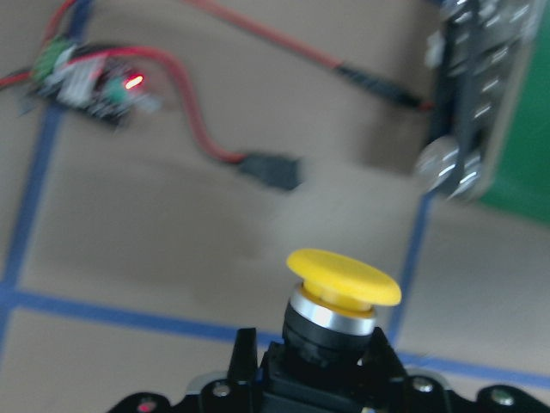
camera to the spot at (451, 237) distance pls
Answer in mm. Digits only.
279
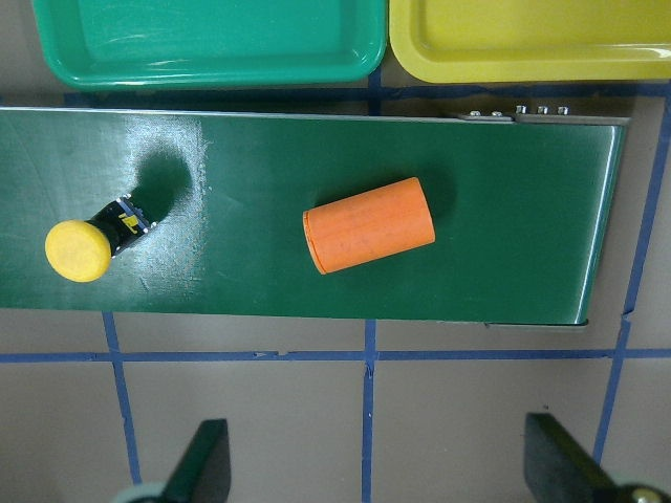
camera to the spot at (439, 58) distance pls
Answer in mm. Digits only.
360
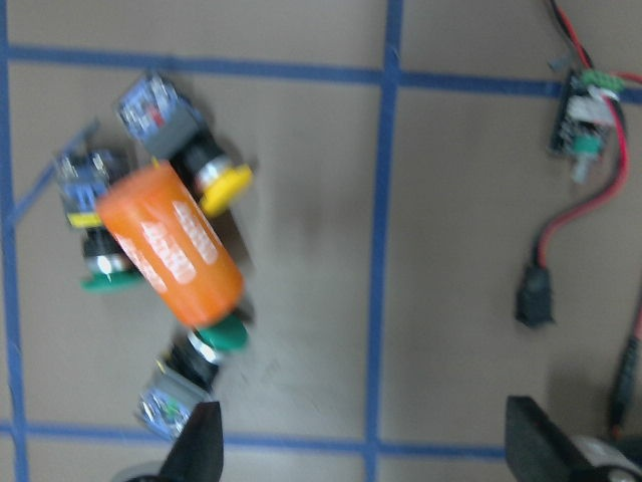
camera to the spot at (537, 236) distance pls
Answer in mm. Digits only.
303
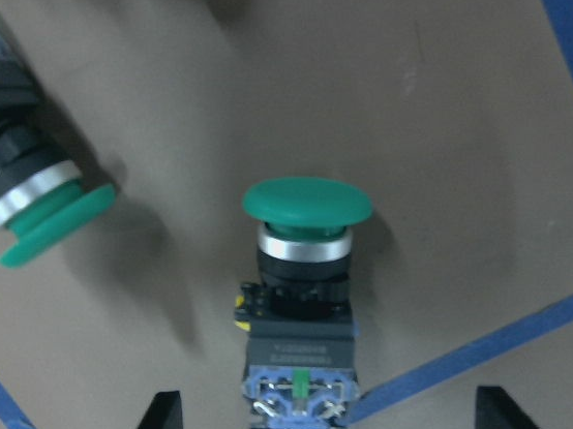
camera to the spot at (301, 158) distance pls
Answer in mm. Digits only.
163
